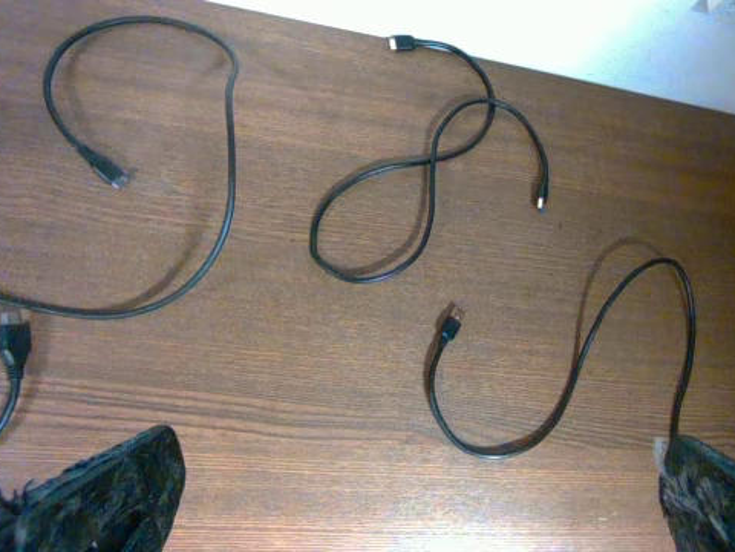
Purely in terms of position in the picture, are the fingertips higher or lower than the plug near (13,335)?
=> lower
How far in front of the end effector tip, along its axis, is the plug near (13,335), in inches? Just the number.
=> 9.9
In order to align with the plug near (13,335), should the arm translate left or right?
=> left
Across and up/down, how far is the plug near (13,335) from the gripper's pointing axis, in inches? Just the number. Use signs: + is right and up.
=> [-12.5, -5.0]
